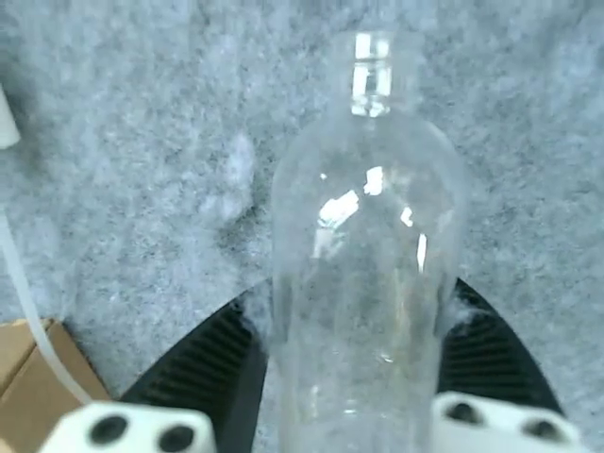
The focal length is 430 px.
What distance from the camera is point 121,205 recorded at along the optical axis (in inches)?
4.77

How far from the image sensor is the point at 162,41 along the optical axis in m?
0.10

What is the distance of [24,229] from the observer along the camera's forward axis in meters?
0.13

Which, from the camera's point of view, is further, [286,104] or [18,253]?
[18,253]

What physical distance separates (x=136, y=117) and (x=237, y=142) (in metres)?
0.03

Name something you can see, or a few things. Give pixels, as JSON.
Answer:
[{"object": "clear bottle", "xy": [363, 236]}]

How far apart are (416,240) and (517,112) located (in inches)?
1.57

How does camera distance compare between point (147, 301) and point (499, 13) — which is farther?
point (147, 301)

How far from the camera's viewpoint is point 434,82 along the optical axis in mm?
102

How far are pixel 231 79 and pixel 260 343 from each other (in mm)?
66

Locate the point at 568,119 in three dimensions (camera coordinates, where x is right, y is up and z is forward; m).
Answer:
(0.067, 0.026, 0.107)

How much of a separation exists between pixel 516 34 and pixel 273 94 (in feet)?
0.19

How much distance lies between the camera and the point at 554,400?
0.08 metres

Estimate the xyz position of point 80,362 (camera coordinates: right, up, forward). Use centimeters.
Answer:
(-7.6, -4.8, 14.8)

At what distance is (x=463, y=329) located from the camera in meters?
0.10

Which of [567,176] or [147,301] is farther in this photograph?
[147,301]

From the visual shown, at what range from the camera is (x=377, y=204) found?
0.353 feet

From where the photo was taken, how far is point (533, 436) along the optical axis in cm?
6.9
